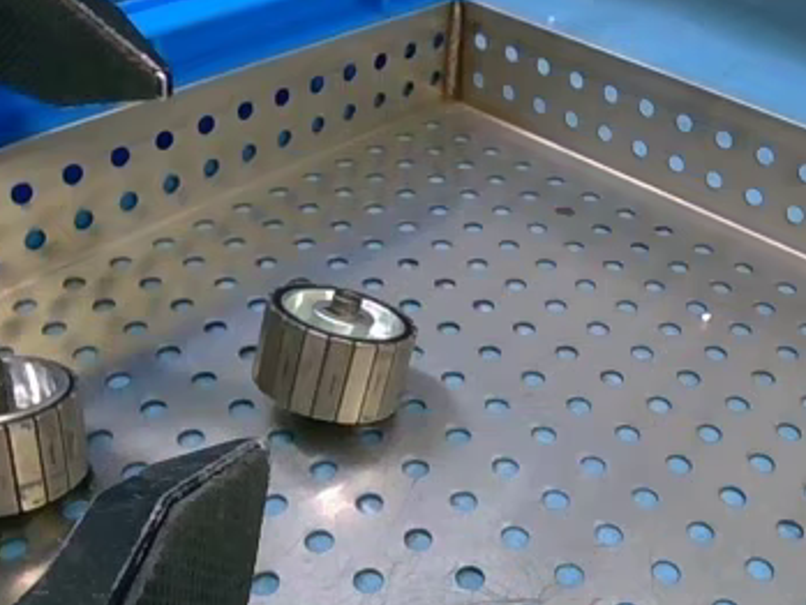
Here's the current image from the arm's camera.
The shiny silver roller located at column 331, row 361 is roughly 3.4 cm across.
